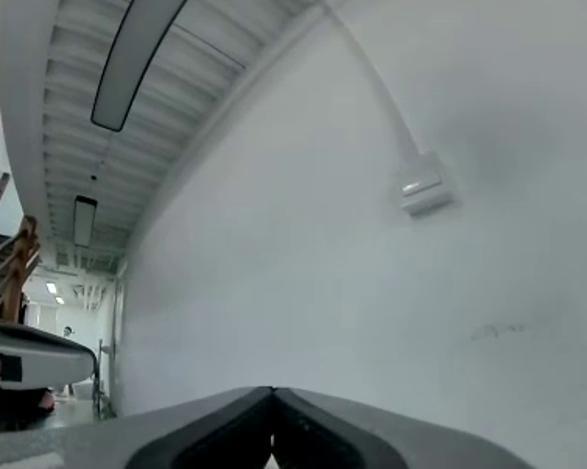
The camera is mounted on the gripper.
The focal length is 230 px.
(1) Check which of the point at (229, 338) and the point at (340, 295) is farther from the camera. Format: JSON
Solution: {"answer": "point at (229, 338)"}
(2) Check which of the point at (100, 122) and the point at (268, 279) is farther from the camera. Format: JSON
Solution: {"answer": "point at (100, 122)"}
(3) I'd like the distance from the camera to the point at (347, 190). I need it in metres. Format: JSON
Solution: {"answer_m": 0.528}
